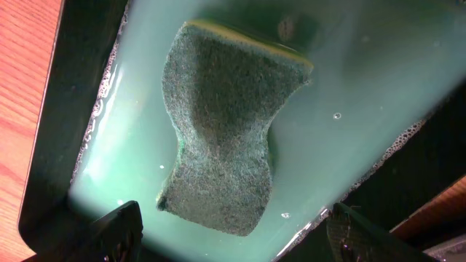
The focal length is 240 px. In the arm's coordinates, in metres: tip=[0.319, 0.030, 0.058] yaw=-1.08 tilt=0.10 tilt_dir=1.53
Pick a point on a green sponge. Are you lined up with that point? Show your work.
Green sponge: pixel (222, 127)
Where the gripper would land: (240, 151)
Offset right in the picture ≈ -0.010 m
Offset up in the picture ≈ 0.017 m
Picture right, in the arm's axes = (cos(yaw), sin(yaw)) = (cos(-1.08), sin(-1.08)) = (0.471, -0.882)
Picture up, in the arm's axes = (-sin(yaw), cos(yaw)) = (0.882, 0.471)
Move = offset right × picture right + offset up × picture up = -0.010 × (0.471, -0.882) + 0.017 × (0.882, 0.471) = (0.010, 0.017) m
New position = tip + move = (0.319, 0.030) + (0.010, 0.017) = (0.329, 0.047) m
Distance to move = √(0.010² + 0.017²) = 0.01972 m
Lined up (within 0.02 m)? 0.01972 < 0.02, so yes
